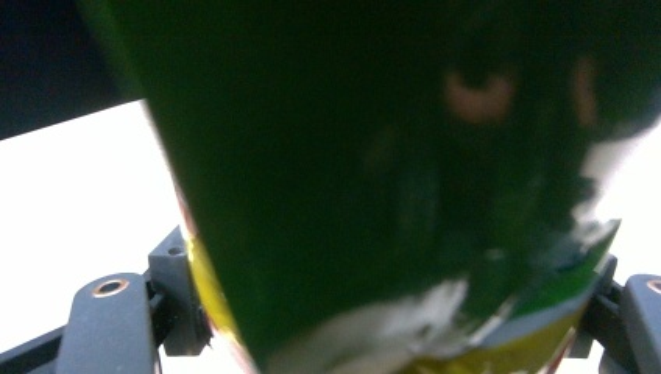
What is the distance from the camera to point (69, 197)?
305 mm

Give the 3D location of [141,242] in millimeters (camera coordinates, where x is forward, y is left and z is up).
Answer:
(232, 130, -38)

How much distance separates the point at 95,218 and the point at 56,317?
0.345 ft

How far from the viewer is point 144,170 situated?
13.42 inches

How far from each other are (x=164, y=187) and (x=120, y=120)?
0.294 metres

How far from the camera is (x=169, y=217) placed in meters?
0.258

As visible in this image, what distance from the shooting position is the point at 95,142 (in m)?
0.433

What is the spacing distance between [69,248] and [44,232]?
4.1 centimetres

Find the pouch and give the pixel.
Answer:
[406, 178]

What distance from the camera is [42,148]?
1.412 feet

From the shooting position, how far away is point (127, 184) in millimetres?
316

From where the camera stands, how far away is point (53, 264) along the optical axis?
22.0 cm

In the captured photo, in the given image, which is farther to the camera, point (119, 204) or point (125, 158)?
point (125, 158)

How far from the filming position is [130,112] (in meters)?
0.552

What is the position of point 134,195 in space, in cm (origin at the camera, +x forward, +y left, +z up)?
(29.6, 17.1, -0.8)

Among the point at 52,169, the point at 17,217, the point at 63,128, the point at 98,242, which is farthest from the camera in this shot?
the point at 63,128

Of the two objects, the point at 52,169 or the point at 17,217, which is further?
the point at 52,169

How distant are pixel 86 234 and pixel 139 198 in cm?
5.1
